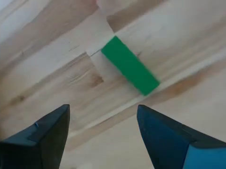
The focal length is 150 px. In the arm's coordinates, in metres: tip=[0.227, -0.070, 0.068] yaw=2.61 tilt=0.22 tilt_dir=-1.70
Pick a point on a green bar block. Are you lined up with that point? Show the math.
Green bar block: pixel (130, 66)
Going straight down, the gripper lands at: (106, 91)
Gap right in the image ≈ 0.027 m
Gap up in the image ≈ 0.032 m
Image right, in the arm's axes = (cos(yaw), sin(yaw)) = (cos(2.61), sin(2.61)) = (-0.862, 0.507)
Image up, in the arm's axes = (-sin(yaw), cos(yaw)) = (-0.507, -0.862)
Move = gap right × image right + gap up × image up = 0.027 × (-0.862, 0.507) + 0.032 × (-0.507, -0.862) = (-0.039, -0.014) m
Goal = tip + move = (0.227, -0.070) + (-0.039, -0.014) = (0.188, -0.084) m
Length of the move = √((-0.039)² + (-0.014)²) = 0.041 m
Lined up (within 0.02 m)? 0.041 ≥ 0.02, so no
